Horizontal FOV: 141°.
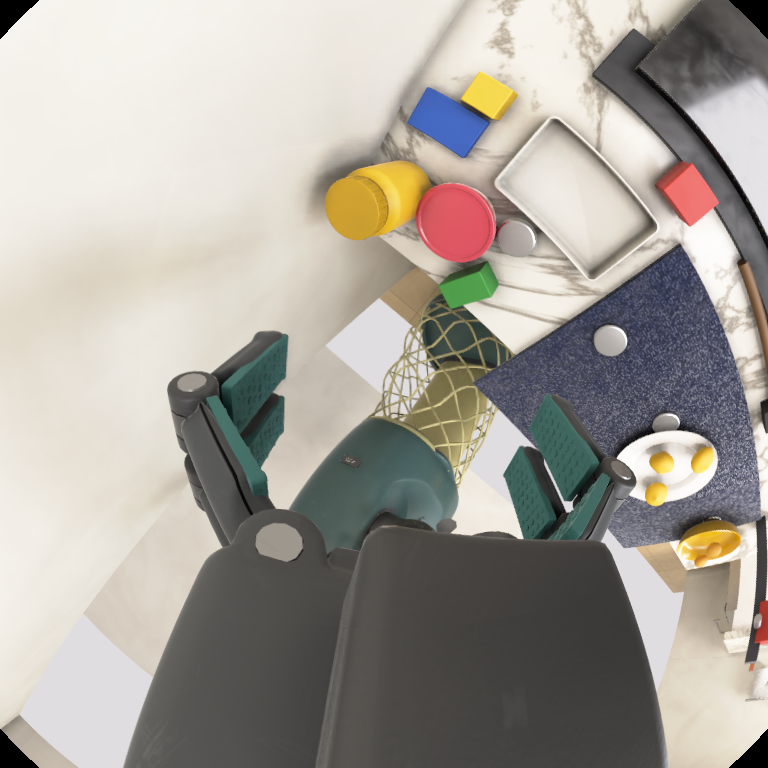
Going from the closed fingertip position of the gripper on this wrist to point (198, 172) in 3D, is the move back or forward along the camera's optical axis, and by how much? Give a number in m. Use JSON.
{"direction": "forward", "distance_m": 0.037}

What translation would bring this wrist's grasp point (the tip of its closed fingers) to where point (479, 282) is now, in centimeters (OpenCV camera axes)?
(11.4, -14.7, 24.7)

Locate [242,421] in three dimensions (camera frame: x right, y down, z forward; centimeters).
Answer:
(-4.6, 1.2, 9.4)

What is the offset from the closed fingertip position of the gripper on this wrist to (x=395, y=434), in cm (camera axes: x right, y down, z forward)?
(2.1, 13.1, 74.7)

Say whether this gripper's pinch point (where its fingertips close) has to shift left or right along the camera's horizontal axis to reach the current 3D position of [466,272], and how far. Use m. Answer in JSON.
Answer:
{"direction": "right", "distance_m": 0.102}

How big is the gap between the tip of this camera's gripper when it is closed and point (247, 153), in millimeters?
255

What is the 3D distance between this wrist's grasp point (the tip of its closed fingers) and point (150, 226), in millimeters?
238

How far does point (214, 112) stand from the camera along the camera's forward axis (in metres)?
0.136

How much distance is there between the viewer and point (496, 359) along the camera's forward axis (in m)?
1.362

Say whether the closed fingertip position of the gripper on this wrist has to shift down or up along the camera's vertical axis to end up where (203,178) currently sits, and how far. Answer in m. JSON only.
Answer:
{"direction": "up", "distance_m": 0.178}

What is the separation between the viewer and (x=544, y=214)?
306 millimetres

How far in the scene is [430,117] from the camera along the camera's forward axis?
28.0cm

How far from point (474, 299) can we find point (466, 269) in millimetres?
49

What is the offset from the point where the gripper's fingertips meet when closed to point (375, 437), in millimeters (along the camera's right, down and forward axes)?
(-36, 139, 741)

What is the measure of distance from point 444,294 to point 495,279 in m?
0.077

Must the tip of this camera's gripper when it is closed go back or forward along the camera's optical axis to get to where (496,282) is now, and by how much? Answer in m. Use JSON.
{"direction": "forward", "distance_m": 0.268}

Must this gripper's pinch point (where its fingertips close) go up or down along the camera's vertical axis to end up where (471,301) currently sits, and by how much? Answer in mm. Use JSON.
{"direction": "up", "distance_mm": 127}

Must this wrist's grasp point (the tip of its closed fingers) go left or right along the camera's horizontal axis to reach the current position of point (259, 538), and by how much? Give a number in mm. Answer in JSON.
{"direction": "left", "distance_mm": 32}

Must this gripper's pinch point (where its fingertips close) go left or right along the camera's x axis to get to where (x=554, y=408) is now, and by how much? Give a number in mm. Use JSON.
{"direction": "right", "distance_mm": 59}
